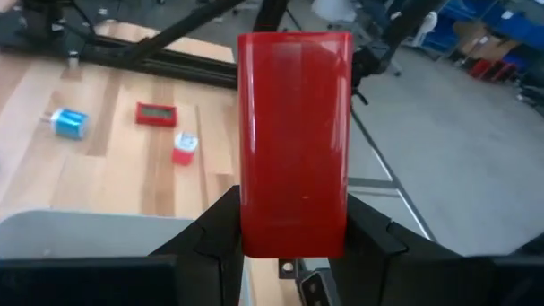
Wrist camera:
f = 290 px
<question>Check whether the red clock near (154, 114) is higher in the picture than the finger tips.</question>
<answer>Yes.</answer>
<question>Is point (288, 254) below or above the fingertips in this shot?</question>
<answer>Point (288, 254) appears below the fingertips in the shot.</answer>
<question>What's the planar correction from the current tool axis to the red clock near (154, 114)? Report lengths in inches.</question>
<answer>Go 7.0 inches left and 2.0 inches down.</answer>
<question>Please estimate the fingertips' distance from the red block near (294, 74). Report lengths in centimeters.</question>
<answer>About 5.1 centimeters from the red block near (294, 74).</answer>
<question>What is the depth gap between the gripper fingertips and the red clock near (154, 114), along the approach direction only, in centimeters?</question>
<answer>It's 35.1 centimeters.</answer>
